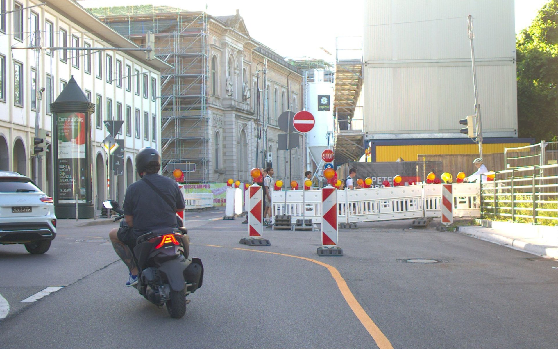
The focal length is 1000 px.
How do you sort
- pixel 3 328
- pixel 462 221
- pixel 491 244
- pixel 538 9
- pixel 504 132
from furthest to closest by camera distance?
pixel 538 9 > pixel 504 132 > pixel 462 221 > pixel 491 244 > pixel 3 328

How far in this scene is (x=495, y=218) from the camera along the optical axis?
26.6 meters

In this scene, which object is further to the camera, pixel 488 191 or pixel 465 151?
pixel 465 151

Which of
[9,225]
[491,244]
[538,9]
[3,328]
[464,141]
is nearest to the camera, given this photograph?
[3,328]

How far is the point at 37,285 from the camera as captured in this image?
504 inches

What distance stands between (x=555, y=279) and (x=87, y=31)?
4938 centimetres

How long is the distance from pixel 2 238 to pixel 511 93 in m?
27.4

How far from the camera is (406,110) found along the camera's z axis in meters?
39.7

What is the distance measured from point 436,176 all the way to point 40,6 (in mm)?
26480

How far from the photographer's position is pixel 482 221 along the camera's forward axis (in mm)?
26848

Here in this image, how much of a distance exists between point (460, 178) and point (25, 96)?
93.7 feet

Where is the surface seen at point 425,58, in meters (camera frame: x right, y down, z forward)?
(5.90, -4.46, 39.70)

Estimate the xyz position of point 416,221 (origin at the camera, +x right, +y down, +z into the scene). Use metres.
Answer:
(3.98, 1.42, 28.49)

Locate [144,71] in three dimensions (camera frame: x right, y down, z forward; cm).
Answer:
(-979, -729, 7341)

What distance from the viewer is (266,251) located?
723 inches

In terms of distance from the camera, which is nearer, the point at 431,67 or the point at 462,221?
the point at 462,221

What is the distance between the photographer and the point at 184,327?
9.40 m

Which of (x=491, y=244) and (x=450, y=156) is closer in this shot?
(x=491, y=244)

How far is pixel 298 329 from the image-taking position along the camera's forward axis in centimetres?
930

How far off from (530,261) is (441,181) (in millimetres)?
11528

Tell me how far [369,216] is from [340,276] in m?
14.3

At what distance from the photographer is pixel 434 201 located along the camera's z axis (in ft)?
91.7

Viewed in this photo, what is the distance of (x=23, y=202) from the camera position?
1638cm
